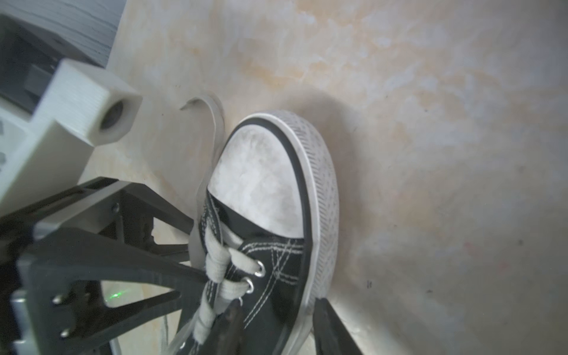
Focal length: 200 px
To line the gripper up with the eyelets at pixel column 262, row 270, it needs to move 1.0 centimeters left.
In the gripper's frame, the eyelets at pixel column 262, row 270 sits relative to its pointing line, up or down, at 0.7 centimeters up.
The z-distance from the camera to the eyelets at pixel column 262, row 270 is 10.2 centimeters.
